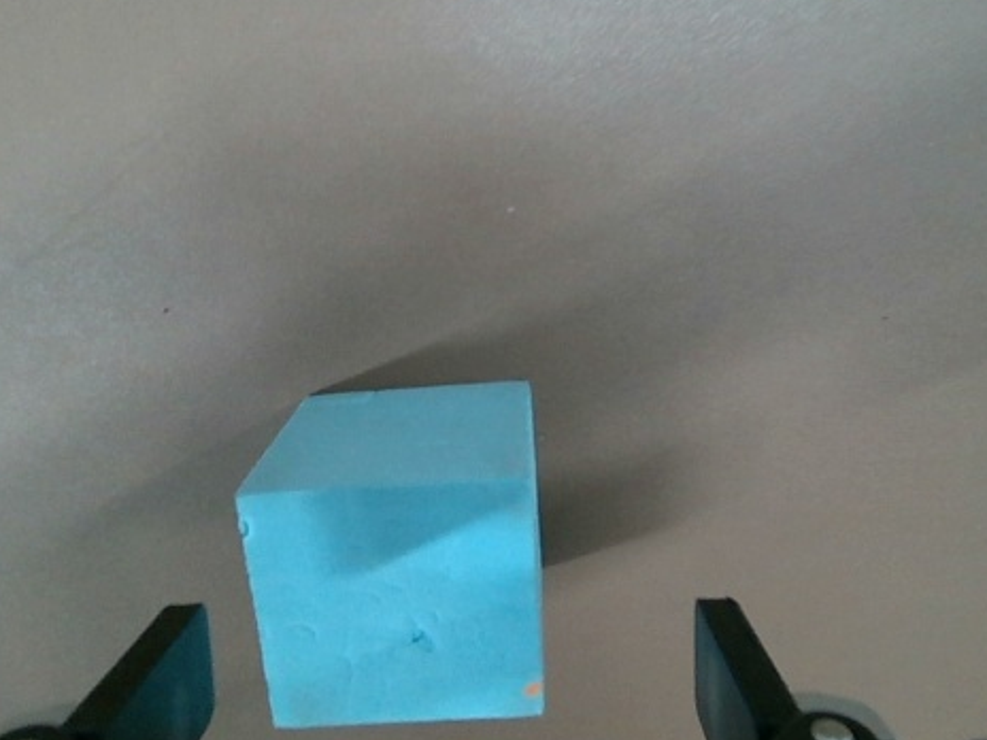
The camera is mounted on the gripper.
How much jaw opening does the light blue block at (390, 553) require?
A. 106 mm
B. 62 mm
B
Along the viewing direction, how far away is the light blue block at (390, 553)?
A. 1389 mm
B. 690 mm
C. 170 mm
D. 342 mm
C
